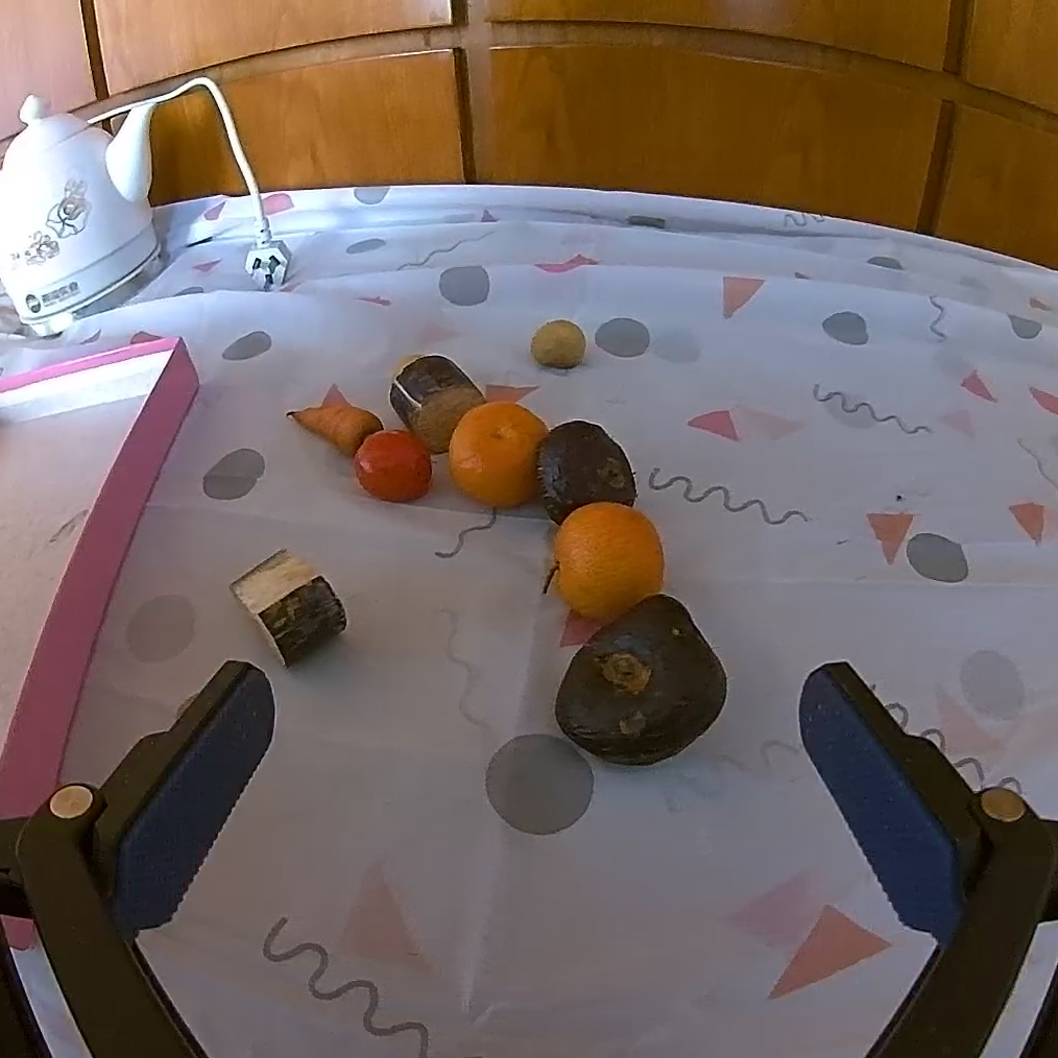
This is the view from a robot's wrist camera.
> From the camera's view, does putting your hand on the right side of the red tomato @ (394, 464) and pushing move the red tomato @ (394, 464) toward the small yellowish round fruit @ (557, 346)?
no
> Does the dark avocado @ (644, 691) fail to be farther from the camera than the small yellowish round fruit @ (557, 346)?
yes
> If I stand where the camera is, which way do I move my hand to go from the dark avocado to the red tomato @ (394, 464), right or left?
left
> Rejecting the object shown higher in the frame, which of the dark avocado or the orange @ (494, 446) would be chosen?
the dark avocado
